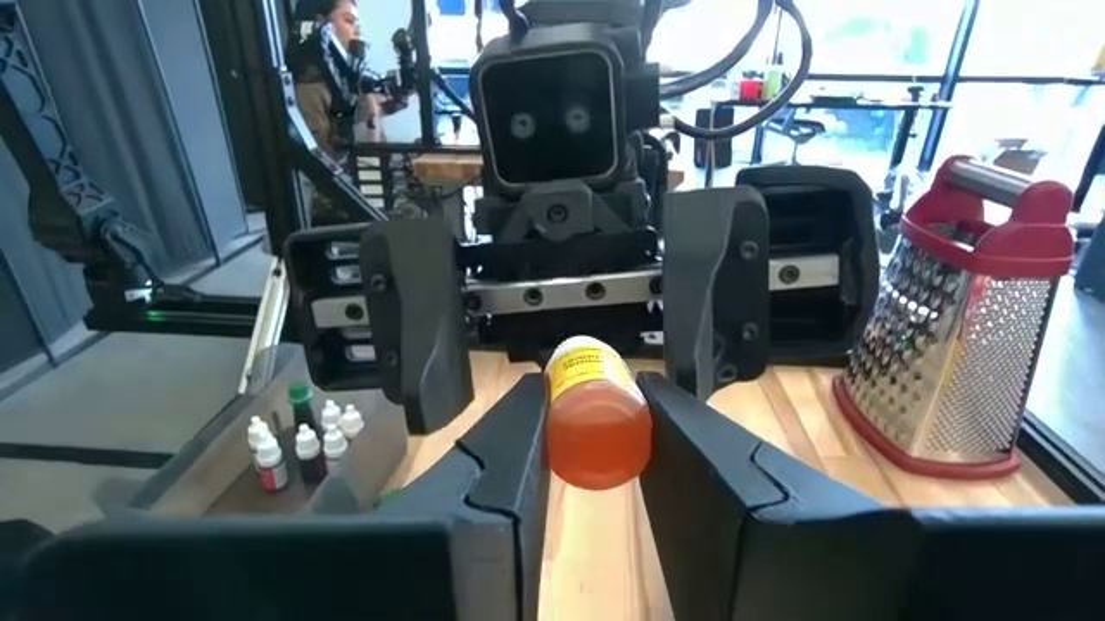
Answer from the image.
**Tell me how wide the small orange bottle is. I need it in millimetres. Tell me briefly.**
roughly 17 millimeters

